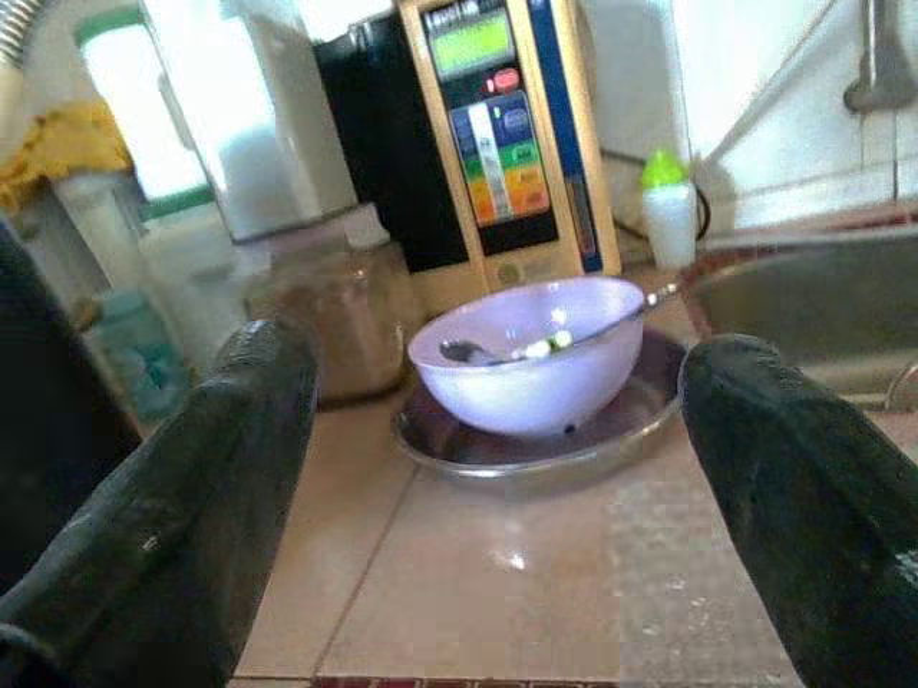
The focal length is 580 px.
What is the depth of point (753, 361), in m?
0.088
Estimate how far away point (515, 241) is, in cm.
53.1
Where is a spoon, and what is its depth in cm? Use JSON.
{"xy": [469, 351], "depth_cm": 40.1}
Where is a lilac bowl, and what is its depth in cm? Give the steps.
Pixel: (534, 397)
Opposite edges: (425, 382), (641, 339)
Apparent size = √((641 − 425)² + (382 − 339)²) = 220 px
Physical size ≈ 12.4 cm
Depth = focal length × physical size ÷ apparent size = 580 × 12.4 ÷ 220 = 32.7 cm
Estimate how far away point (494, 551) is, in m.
0.272
